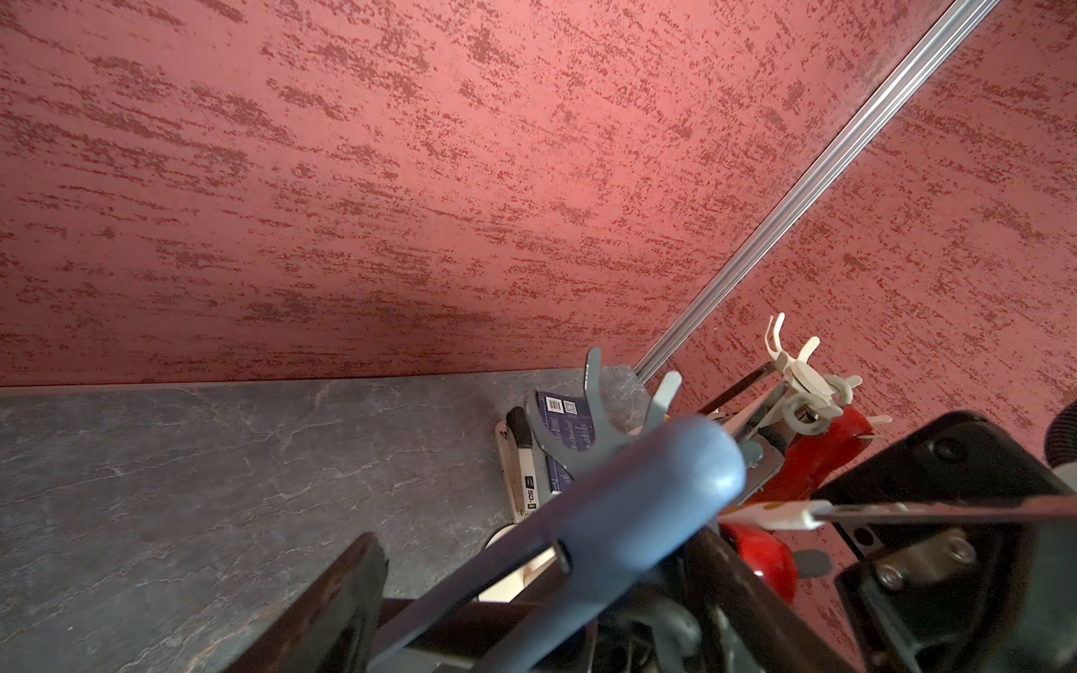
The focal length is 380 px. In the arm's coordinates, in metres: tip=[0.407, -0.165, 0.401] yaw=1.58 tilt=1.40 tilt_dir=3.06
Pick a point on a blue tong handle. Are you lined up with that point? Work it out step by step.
Blue tong handle: pixel (653, 483)
Spot straight below the gripper: (534, 547)
Offset right in the picture: about 0.006 m
Offset up in the picture: about -0.004 m
Picture right, in the arm's axes = (cos(yaw), sin(yaw)) = (cos(1.58), sin(1.58)) = (-0.009, 1.000)
Picture up, in the arm's axes = (-sin(yaw), cos(yaw)) = (-1.000, -0.009)
Move = offset right * picture right + offset up * picture up = 0.006 * (-0.009, 1.000) + (-0.004) * (-1.000, -0.009) = (0.004, 0.006) m
Target = tip + move = (0.407, -0.165) + (0.004, 0.006) = (0.411, -0.159) m
Length of the move = sqrt(0.004^2 + 0.006^2) = 0.007 m
Lined up (within 0.02 m)? 0.007 < 0.02, so yes
